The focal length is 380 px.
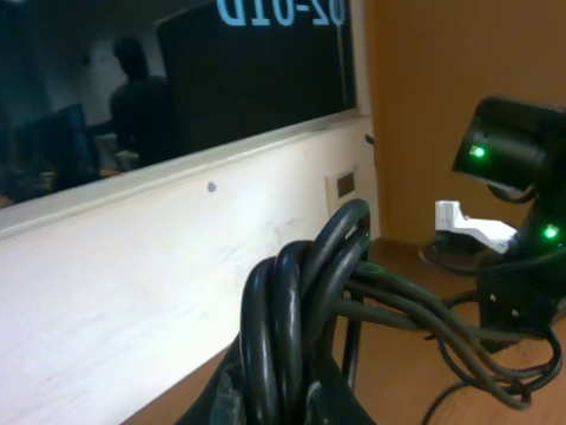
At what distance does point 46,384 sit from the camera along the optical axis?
548mm

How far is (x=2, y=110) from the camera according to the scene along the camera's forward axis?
511 millimetres

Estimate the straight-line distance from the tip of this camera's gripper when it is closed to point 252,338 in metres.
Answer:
0.023

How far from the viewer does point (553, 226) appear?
29.5 cm

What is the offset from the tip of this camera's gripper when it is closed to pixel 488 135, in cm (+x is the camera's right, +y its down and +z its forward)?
(16.3, -9.5, 20.5)

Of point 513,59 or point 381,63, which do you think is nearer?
point 513,59

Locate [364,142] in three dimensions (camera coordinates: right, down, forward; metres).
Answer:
(0.230, -0.197, 1.074)

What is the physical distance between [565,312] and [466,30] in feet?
2.424

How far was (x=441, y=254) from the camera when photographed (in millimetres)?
374

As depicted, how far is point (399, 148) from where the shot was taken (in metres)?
1.062

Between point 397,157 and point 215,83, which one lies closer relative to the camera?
point 215,83

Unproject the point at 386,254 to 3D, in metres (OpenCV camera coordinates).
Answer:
(0.292, 0.118, 1.083)

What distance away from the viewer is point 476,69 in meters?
0.860

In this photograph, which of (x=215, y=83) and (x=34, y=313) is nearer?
(x=34, y=313)

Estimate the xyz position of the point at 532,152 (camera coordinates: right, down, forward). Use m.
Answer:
(0.190, -0.045, 0.288)

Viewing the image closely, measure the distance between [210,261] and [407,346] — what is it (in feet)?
1.333

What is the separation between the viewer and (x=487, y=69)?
845 mm

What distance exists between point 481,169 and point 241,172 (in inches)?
20.39

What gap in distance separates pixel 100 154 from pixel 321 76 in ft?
1.934

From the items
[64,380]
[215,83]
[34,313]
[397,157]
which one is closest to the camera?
[34,313]

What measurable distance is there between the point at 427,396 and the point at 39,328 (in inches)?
23.21

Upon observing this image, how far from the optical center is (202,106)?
732 millimetres

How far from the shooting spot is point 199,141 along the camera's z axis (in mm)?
737

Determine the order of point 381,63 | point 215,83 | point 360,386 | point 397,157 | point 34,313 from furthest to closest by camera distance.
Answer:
point 397,157, point 381,63, point 215,83, point 360,386, point 34,313

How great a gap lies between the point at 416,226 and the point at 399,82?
0.404 m

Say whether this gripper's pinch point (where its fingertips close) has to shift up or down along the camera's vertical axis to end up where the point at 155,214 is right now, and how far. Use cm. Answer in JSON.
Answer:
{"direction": "up", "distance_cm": 3.1}

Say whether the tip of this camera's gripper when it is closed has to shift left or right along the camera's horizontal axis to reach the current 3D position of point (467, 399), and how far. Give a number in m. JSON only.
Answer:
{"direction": "right", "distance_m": 0.287}
